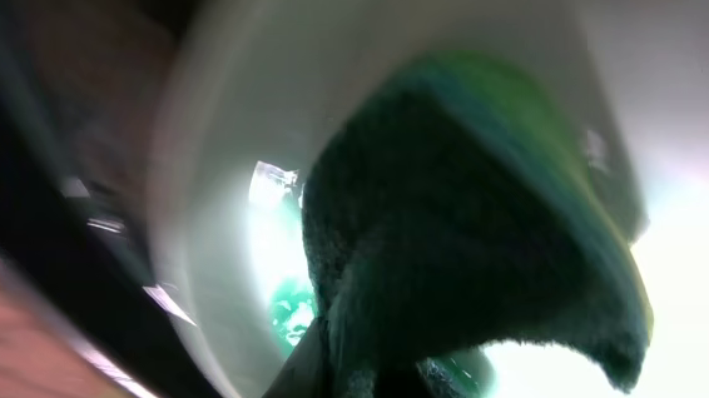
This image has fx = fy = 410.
Depth check: is point (680,123) in front of point (53,220) from the camera's point of view?
Answer:
Yes.
Estimate depth: point (82,207). Roughly is fine.
Answer:
10 cm.
Work out which of point (148,239) and point (445,21) is closer to the camera.
Answer:
Point (445,21).
